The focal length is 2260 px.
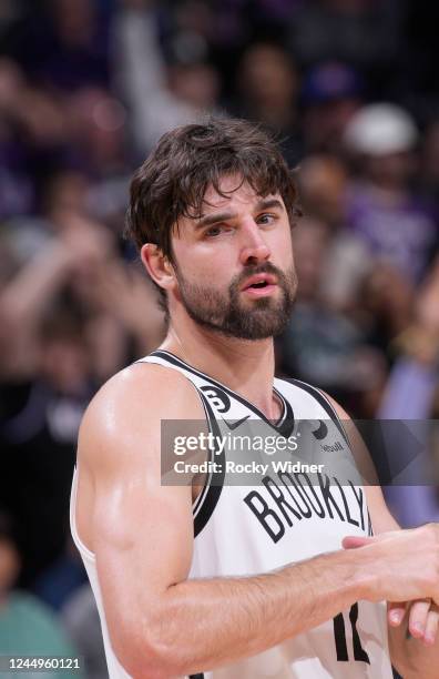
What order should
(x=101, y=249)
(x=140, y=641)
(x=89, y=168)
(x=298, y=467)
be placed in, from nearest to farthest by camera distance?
(x=140, y=641)
(x=298, y=467)
(x=101, y=249)
(x=89, y=168)

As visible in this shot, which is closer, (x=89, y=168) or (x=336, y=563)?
(x=336, y=563)

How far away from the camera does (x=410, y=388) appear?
35.1 feet

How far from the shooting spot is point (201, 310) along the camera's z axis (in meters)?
6.08

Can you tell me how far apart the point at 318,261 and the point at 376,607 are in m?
8.55

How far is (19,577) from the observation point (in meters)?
11.8

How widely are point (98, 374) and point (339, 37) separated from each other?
26.2ft

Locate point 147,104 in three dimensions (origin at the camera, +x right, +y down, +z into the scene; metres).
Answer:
(-0.54, -1.78, 17.19)

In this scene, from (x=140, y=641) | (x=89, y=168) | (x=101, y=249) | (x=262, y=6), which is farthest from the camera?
(x=262, y=6)

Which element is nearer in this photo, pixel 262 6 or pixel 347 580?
pixel 347 580

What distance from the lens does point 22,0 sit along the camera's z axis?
703 inches

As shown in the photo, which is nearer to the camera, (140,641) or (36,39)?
(140,641)

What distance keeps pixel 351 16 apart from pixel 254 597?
1526 cm

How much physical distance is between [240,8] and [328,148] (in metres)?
3.12

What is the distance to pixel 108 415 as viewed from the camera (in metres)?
5.45

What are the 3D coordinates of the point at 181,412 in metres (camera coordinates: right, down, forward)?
(-0.09, 0.18, 5.60)

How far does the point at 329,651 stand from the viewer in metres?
5.90

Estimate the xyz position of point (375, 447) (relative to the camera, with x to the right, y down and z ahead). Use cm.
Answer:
(43, 30, 630)

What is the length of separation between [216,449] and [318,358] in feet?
26.4

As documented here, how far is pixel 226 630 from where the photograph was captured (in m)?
5.00

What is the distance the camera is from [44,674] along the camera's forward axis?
22.2ft

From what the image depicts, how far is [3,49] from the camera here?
17.0 m

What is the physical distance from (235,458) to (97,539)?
650 millimetres
